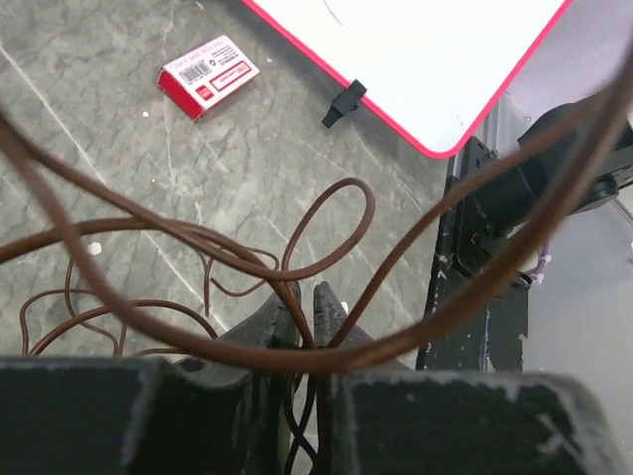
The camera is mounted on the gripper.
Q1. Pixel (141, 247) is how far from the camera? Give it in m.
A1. 0.23 m

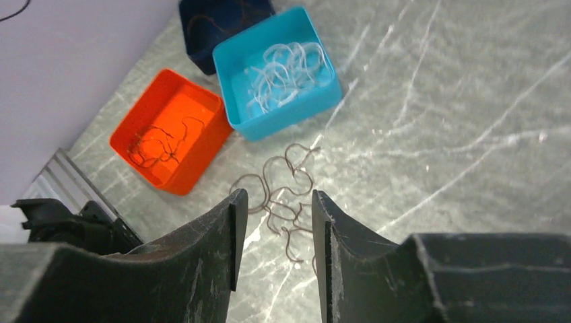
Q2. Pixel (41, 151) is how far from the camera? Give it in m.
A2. 0.64 m

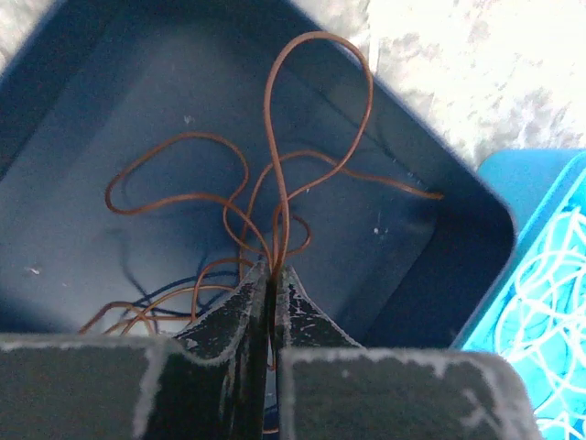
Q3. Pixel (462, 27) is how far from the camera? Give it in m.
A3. 0.20 m

